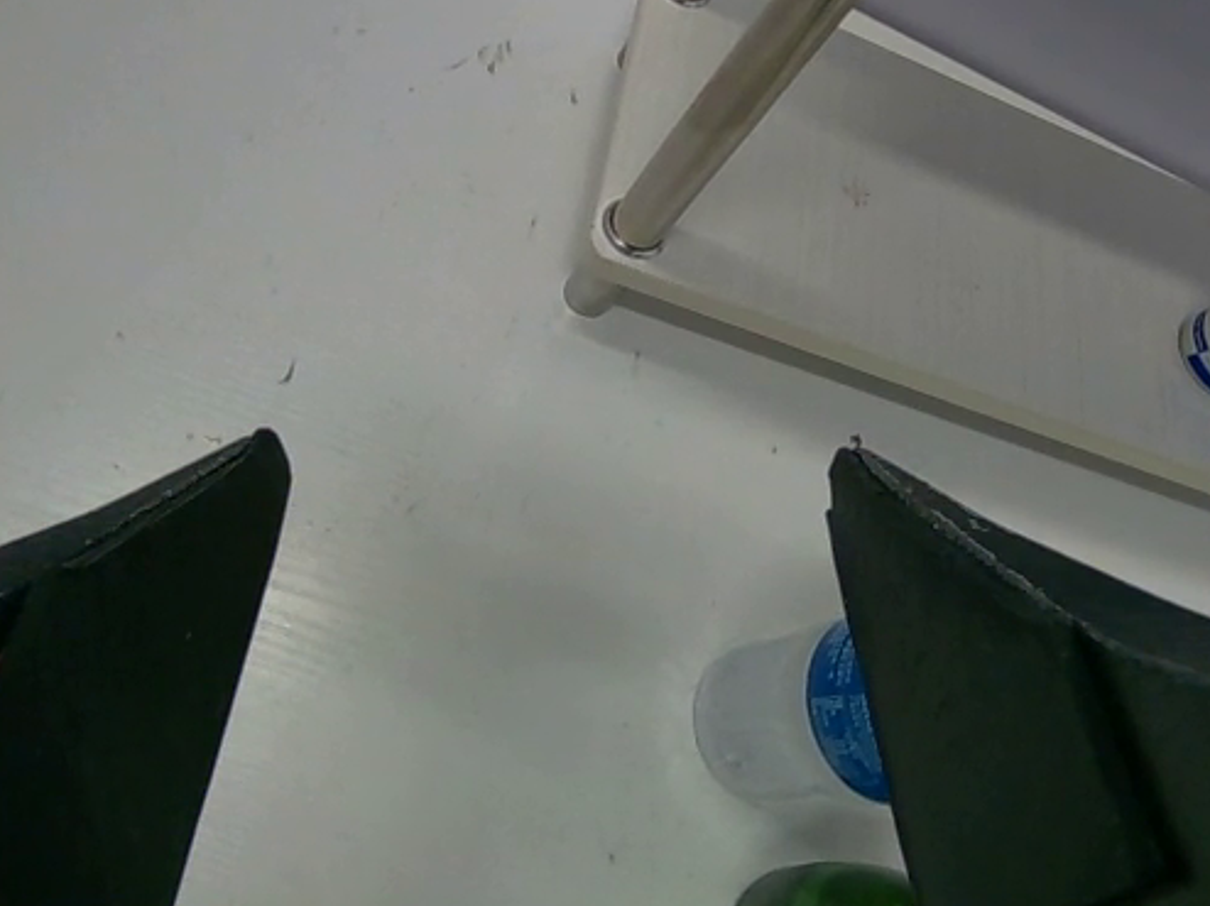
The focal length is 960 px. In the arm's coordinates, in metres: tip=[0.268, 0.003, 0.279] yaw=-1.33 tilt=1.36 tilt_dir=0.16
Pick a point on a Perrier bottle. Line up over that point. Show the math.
Perrier bottle: pixel (821, 897)
Spot straight below the gripper: (339, 679)
Error right in the image ≈ 0.175 m
Error up in the image ≈ -0.073 m
Image right, in the arm's axes = (cos(yaw), sin(yaw)) = (cos(-1.33), sin(-1.33)) = (0.238, -0.971)
Image up, in the arm's axes = (-sin(yaw), cos(yaw)) = (0.971, 0.238)
Move = error right × image right + error up × image up = 0.175 × (0.238, -0.971) + (-0.073) × (0.971, 0.238) = (-0.029, -0.187) m
Goal = tip + move = (0.268, 0.003) + (-0.029, -0.187) = (0.239, -0.184) m
Length of the move = √((-0.029)² + (-0.187)²) = 0.189 m
Already lined up (within 0.02 m)? 0.189 ≥ 0.02, so no
